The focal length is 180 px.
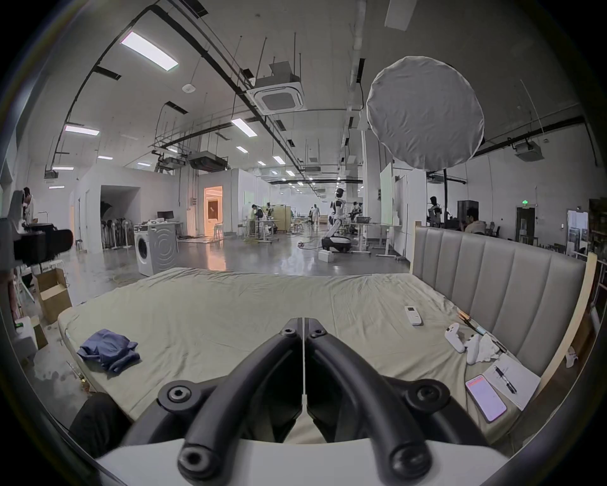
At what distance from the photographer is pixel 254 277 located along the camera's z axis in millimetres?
1187

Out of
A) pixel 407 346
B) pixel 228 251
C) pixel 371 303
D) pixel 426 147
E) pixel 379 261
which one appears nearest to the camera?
pixel 407 346

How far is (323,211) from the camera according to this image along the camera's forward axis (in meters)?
7.161

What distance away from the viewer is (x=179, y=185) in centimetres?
629.5

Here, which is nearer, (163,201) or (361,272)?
(361,272)

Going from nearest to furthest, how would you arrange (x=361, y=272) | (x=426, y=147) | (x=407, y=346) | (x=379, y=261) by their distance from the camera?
(x=407, y=346) → (x=426, y=147) → (x=361, y=272) → (x=379, y=261)

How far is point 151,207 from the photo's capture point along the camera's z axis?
16.964ft

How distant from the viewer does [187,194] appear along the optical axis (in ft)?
20.796

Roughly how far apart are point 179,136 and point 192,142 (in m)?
0.761

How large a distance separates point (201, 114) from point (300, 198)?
5322 millimetres

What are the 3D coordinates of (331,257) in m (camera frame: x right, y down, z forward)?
(0.552, 0.271, 3.480)

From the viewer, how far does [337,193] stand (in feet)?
13.813

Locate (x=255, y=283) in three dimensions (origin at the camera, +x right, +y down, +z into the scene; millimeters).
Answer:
(-296, 249, 1057)

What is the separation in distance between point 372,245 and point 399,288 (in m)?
4.461

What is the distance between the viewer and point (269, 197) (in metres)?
7.371

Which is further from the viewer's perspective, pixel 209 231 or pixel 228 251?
pixel 209 231

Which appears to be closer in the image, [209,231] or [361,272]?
[361,272]

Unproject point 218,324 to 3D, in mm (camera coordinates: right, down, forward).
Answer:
(-333, 318, 608)

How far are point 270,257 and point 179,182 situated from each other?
19.696 feet

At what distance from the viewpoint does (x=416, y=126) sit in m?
0.889

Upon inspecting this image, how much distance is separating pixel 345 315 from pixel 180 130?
892.4 cm

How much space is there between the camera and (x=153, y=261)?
6.876 feet

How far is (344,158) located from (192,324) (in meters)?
7.637
